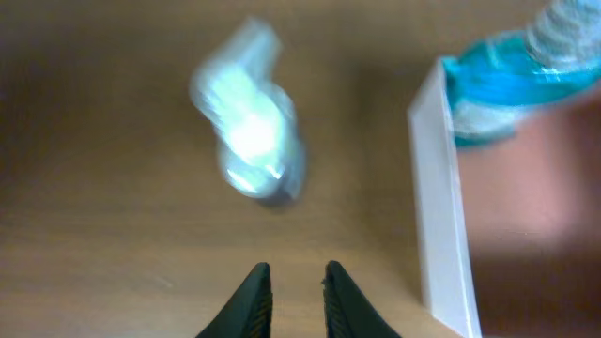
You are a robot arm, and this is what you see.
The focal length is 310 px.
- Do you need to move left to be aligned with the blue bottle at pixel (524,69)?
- No
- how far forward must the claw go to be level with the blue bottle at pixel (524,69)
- That'd be 0.106 meters.
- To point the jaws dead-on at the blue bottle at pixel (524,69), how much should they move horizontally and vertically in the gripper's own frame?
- The gripper should go 0.126 meters to the right and 0.048 meters up.
